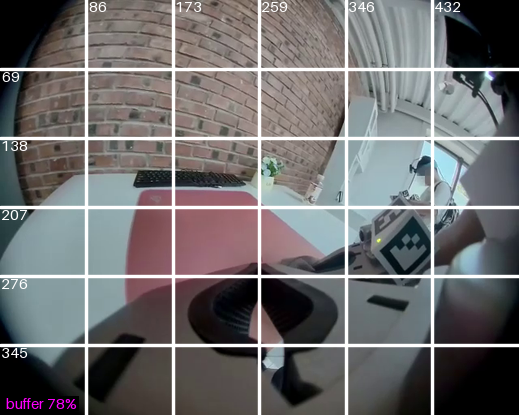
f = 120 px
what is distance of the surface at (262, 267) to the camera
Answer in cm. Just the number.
9.7
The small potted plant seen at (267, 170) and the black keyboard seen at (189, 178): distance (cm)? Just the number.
34.5
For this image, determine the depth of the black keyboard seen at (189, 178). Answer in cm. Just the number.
41.8
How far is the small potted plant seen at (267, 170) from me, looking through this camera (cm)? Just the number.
57.2
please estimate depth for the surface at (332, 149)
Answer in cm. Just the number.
125.6
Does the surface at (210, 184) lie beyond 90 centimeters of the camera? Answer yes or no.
no
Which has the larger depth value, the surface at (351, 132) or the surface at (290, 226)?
surface at (351, 132)
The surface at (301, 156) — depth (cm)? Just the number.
95.8
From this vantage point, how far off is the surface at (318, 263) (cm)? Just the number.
18.8
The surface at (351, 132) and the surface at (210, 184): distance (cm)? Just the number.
140.8
